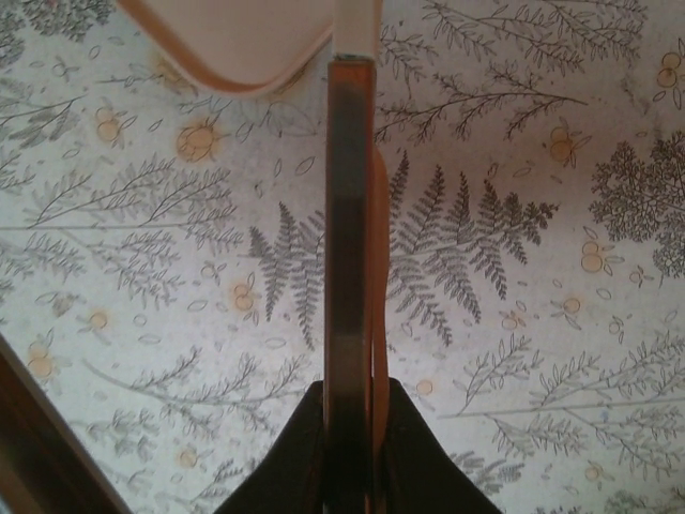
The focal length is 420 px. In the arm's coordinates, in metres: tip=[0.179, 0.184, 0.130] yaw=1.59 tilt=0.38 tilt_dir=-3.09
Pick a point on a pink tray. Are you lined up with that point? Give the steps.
Pink tray: at (225, 32)
Where the gripper would land: (353, 302)
Gap right in the picture ≈ -0.059 m
Gap up in the picture ≈ 0.133 m
Picture right, in the arm's axes = (cos(yaw), sin(yaw)) = (cos(1.59), sin(1.59)) = (-0.019, 1.000)
Picture up, in the arm's axes = (-sin(yaw), cos(yaw)) = (-1.000, -0.019)
Move = gap right * picture right + gap up * picture up = -0.059 * (-0.019, 1.000) + 0.133 * (-1.000, -0.019) = (-0.132, -0.062) m
Target = tip + move = (0.179, 0.184) + (-0.132, -0.062) = (0.047, 0.122) m
Distance to move = sqrt((-0.132)^2 + (-0.062)^2) = 0.146 m
Lined up (within 0.02 m)? 0.146 >= 0.02, so no
